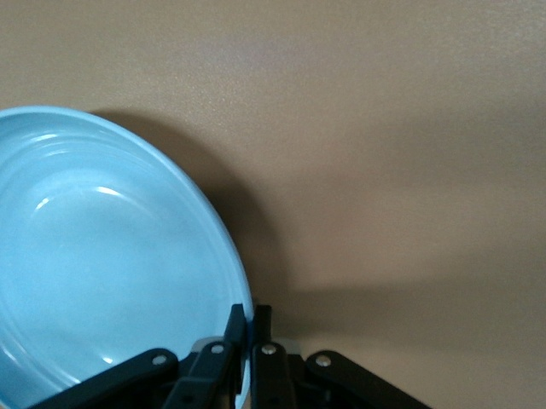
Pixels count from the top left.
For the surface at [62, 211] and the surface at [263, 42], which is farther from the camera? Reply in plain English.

The surface at [62, 211].

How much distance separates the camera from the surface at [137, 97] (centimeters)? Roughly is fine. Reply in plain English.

Estimated at 16 centimetres.

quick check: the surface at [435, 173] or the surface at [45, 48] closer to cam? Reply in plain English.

The surface at [435, 173].

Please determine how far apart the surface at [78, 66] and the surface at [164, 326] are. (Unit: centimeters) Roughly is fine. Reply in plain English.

About 14 centimetres.

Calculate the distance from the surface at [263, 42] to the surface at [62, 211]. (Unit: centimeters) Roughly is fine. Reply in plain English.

They're about 14 centimetres apart.

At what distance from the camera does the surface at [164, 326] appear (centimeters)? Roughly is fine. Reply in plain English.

The surface at [164, 326] sits about 18 centimetres away.

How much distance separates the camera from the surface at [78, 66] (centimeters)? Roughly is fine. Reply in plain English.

About 16 centimetres.

